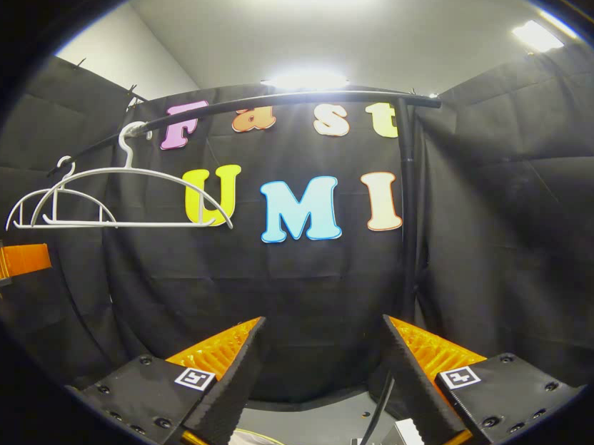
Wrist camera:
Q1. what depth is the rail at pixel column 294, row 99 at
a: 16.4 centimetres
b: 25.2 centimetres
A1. b

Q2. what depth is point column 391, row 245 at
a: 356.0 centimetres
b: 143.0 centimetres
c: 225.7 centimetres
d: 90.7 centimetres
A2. d

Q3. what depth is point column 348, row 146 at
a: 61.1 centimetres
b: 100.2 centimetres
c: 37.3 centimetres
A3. b

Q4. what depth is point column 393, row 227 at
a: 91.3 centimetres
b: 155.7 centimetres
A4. a

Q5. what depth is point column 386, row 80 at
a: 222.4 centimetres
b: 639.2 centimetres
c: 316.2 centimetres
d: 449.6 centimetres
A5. a

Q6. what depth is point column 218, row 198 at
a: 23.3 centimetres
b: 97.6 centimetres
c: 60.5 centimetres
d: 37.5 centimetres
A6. b

